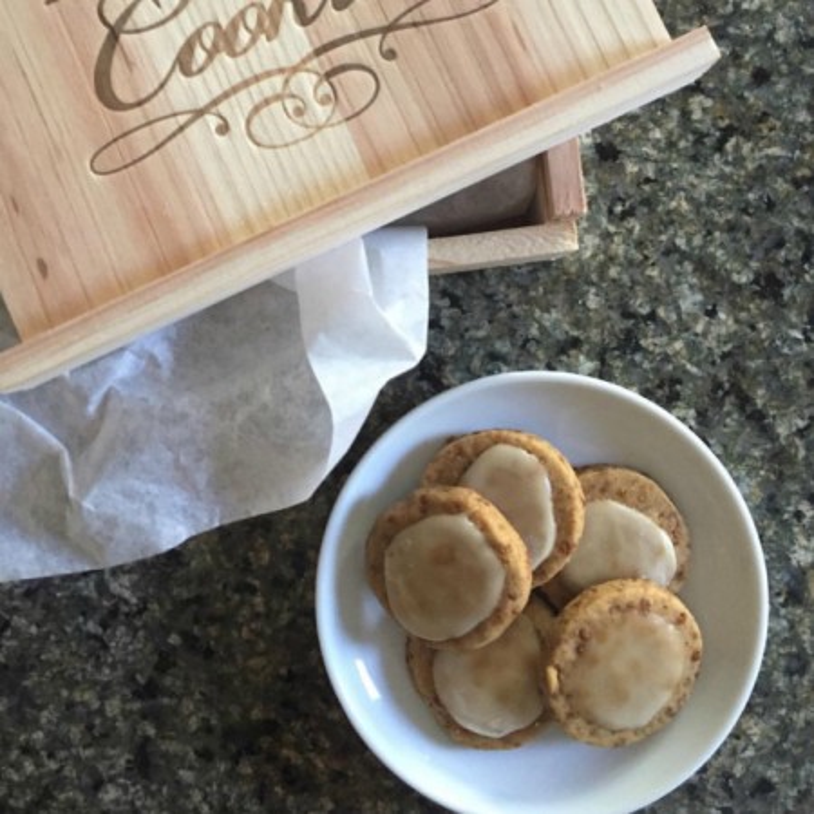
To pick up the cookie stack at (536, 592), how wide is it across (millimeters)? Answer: 110 mm, roughly.
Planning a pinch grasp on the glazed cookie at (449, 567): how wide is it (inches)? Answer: The glazed cookie at (449, 567): about 2.1 in.
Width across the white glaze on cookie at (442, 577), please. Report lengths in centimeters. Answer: It measures about 4.0 cm.
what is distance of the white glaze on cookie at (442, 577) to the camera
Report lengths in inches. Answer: Depth: 23.8 in.
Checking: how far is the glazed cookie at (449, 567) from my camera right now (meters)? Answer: I'd say 0.606 m.
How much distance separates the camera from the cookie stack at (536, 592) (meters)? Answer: Roughly 0.638 m.
